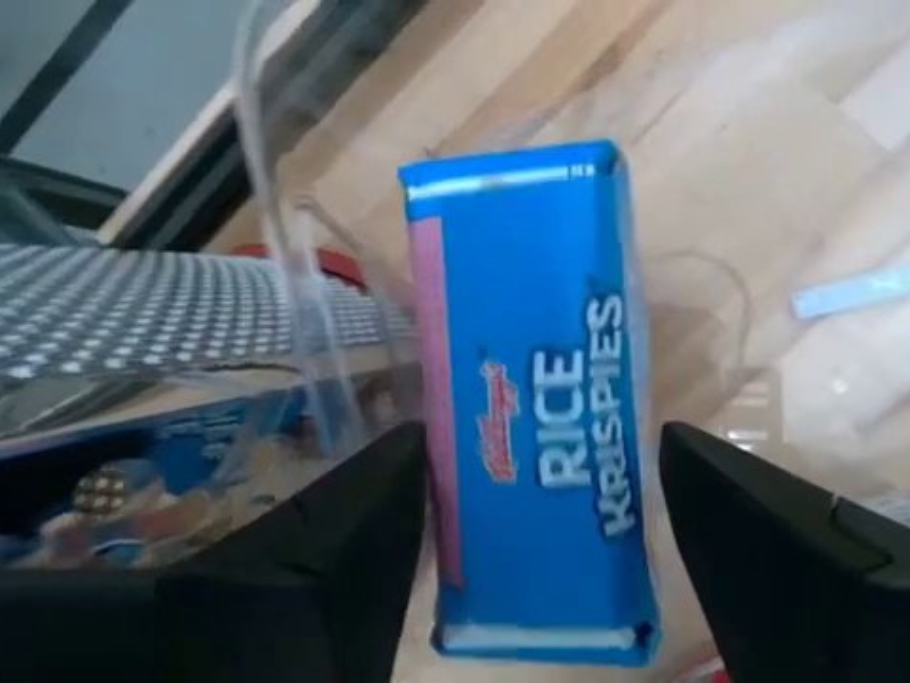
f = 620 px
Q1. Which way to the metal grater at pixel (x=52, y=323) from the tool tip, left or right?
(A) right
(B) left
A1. B

